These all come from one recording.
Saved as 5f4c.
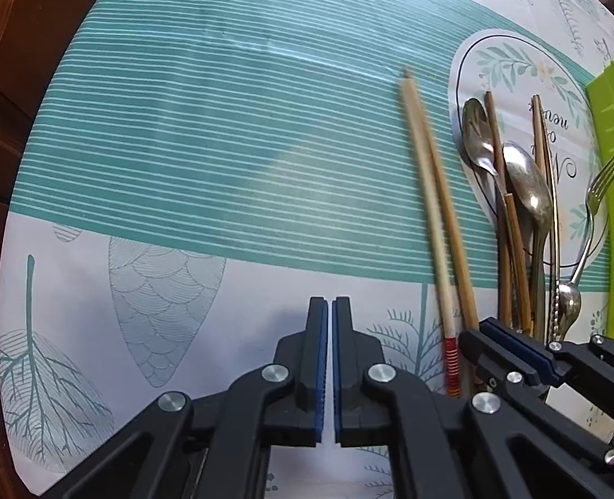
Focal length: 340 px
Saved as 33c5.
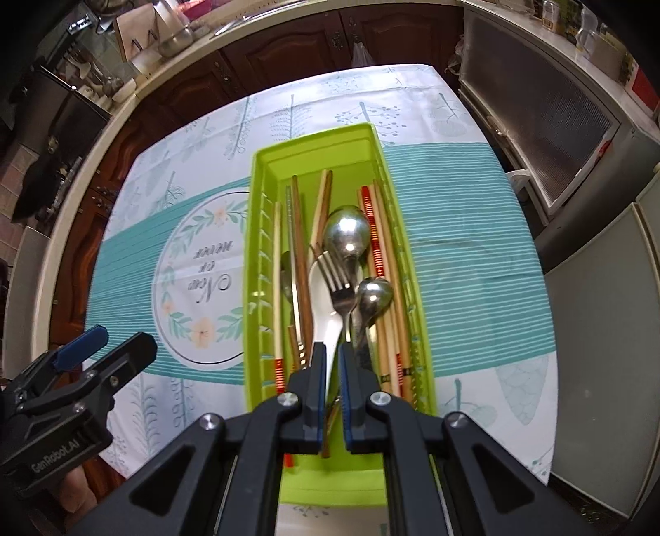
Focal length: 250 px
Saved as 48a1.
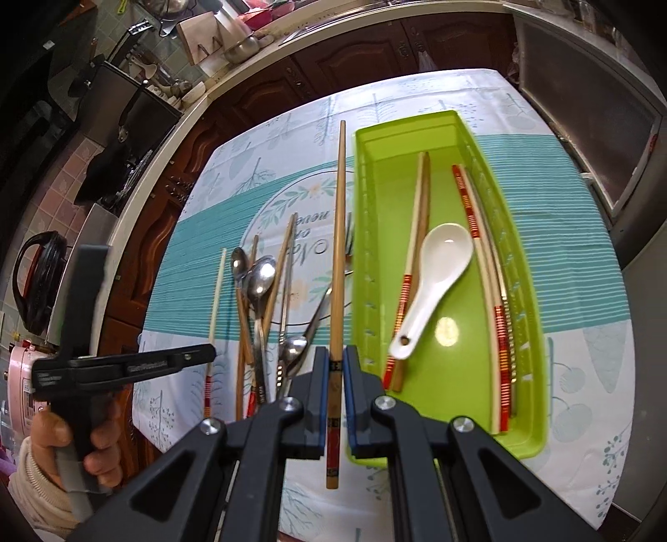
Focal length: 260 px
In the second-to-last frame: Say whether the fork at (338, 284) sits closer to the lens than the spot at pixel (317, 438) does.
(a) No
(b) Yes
a
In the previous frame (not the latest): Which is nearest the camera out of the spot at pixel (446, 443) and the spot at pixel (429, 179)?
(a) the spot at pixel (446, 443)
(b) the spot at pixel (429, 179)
a
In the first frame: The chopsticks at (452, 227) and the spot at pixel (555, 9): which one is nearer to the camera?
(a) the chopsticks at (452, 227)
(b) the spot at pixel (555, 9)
a
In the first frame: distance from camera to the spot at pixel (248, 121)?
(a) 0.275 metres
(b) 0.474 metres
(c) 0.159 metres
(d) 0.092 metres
c
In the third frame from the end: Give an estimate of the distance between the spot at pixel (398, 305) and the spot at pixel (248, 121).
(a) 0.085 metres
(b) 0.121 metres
b
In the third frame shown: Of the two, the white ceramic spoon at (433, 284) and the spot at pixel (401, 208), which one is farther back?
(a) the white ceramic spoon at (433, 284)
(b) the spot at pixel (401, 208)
b
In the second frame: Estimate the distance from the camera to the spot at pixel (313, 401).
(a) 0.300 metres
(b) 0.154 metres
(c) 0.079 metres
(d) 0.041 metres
c
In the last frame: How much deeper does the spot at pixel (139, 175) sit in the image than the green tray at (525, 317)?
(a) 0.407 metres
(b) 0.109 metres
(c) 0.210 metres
a
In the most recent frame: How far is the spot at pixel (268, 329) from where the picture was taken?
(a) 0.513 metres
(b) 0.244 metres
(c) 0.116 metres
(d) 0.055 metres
b
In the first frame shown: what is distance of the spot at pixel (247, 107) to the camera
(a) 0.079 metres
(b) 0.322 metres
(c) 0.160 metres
c
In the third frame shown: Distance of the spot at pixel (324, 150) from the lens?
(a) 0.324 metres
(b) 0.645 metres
a
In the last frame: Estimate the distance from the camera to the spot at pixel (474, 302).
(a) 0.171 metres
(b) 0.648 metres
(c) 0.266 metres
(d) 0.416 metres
a
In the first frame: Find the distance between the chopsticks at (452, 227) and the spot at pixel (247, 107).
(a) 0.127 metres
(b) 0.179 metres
a
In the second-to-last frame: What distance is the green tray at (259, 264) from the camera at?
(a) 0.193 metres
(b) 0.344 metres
a
